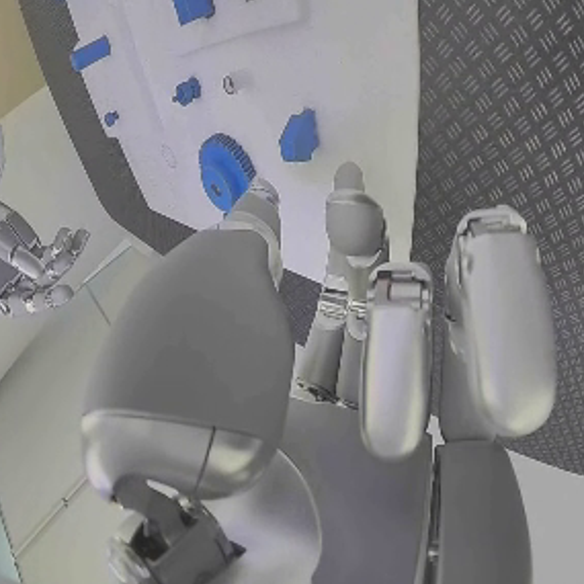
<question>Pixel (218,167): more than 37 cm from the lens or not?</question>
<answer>no</answer>
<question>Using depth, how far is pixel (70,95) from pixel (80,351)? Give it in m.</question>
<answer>About 1.326 m.</answer>
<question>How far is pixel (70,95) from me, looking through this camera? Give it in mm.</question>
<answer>Estimated at 356 mm.</answer>
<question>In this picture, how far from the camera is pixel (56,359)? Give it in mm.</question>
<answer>Depth: 1282 mm.</answer>
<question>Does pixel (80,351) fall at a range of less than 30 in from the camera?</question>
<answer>no</answer>
